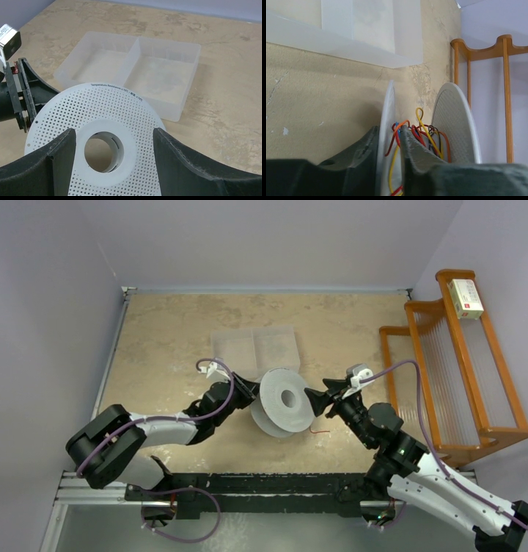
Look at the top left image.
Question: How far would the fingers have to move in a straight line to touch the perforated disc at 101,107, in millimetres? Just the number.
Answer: 145

